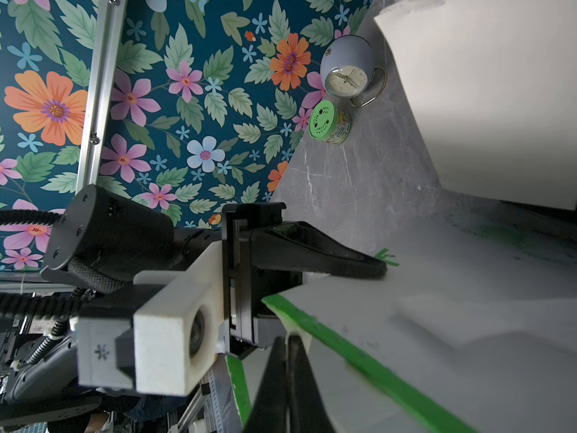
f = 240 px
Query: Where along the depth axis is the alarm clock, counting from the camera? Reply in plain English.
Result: It's about 37.6 cm away.
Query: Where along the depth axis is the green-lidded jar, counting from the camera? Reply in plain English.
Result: It's about 44.4 cm away.
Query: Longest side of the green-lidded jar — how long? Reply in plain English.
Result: Roughly 8.0 cm at its longest.
